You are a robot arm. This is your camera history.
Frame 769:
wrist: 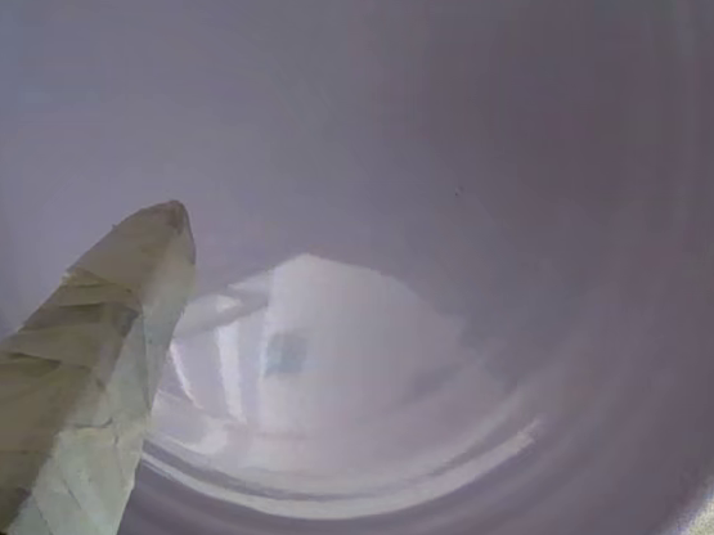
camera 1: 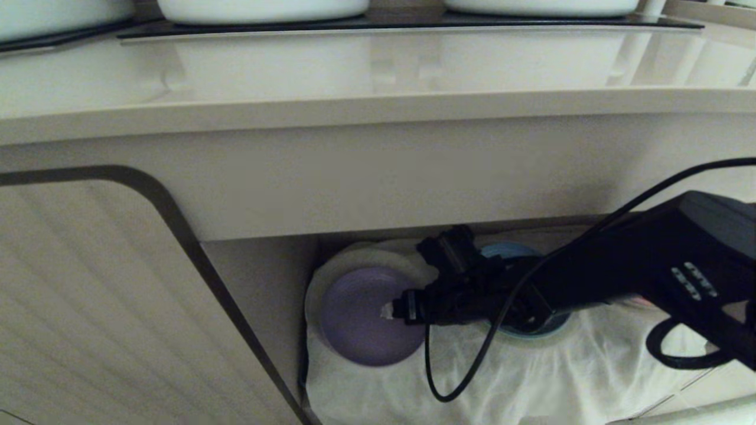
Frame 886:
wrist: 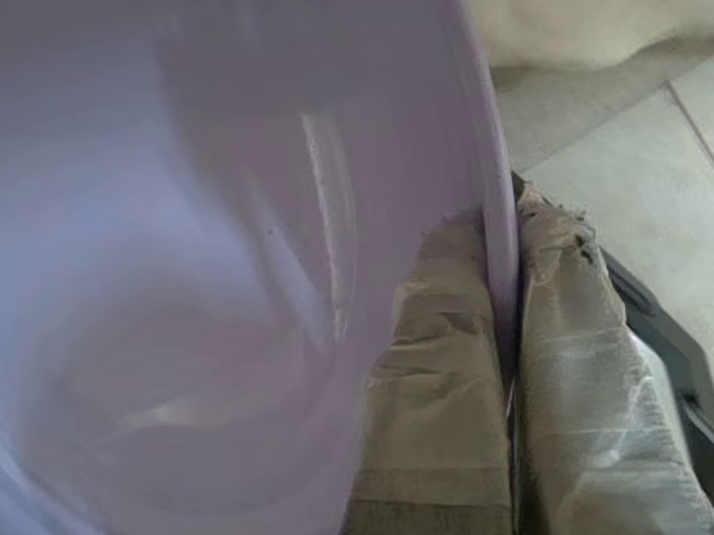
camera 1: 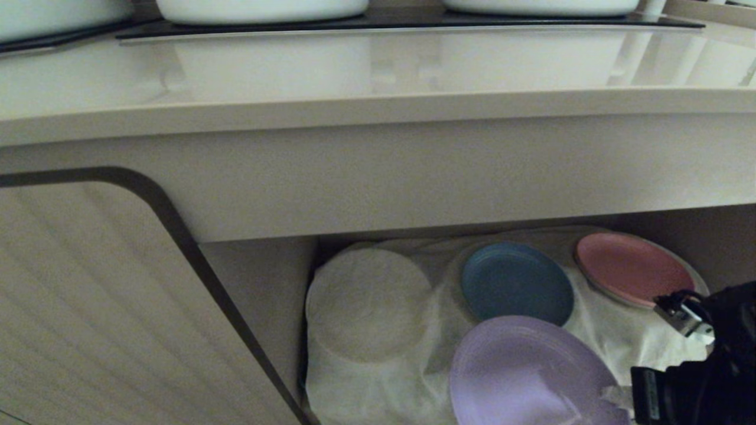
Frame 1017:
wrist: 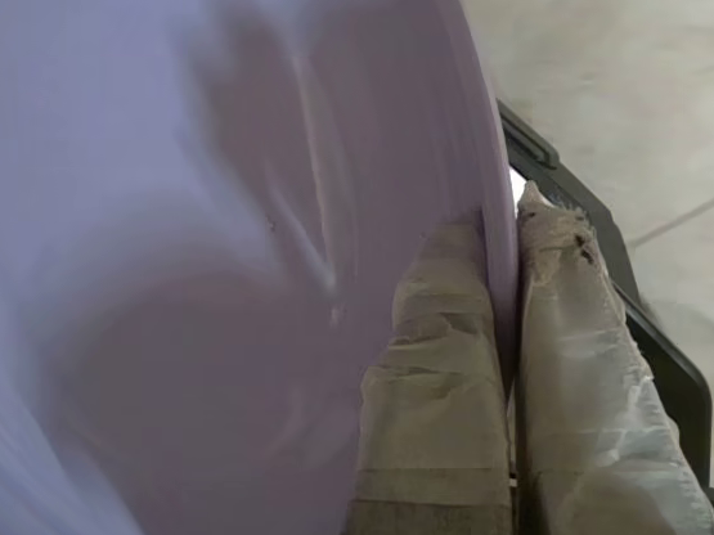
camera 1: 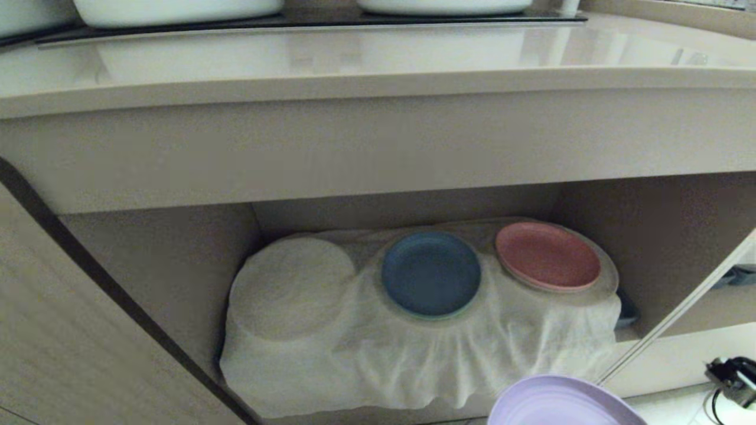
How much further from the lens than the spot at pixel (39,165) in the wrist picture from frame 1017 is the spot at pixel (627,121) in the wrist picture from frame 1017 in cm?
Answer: About 43.4 centimeters
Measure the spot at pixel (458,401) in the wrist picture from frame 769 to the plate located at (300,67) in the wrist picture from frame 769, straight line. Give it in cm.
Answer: About 6.4 centimeters
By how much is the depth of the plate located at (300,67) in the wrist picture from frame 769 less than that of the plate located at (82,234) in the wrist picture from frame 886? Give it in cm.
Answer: 5.1 centimeters
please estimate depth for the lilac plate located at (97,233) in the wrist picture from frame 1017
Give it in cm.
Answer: About 19.2 centimeters
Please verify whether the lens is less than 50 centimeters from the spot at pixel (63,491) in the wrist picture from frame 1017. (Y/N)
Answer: Y
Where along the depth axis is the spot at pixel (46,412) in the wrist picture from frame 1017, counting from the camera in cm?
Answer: About 20.3 centimeters
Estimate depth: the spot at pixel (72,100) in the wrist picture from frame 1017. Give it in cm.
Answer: About 18.3 centimeters
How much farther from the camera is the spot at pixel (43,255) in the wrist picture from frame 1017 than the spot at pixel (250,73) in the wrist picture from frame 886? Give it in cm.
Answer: 3.0 centimeters
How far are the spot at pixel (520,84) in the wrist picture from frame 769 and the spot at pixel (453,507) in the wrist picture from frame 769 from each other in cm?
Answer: About 7.1 centimeters
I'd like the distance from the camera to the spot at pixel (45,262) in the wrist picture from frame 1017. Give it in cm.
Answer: About 19.7 centimeters
